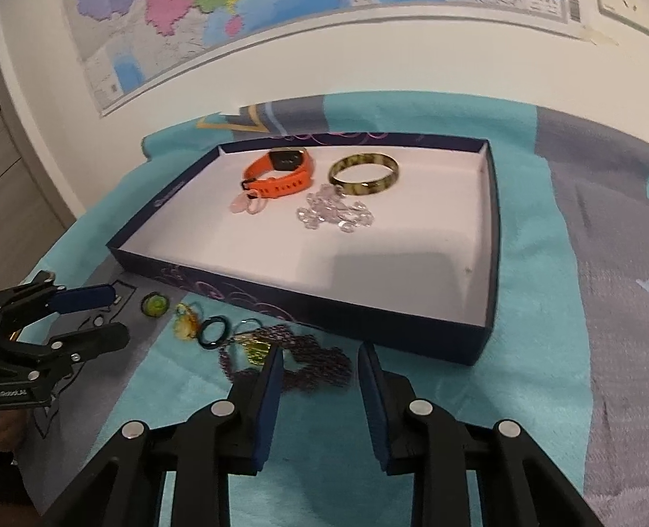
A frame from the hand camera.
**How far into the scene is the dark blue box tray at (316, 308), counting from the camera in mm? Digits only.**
138

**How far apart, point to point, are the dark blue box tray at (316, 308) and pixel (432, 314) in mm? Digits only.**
60

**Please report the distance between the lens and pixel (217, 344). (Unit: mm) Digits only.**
162

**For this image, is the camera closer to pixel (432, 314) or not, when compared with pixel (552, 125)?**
yep

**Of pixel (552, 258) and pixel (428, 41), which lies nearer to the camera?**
pixel (552, 258)

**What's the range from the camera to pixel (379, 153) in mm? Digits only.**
260

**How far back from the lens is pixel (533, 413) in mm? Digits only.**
96

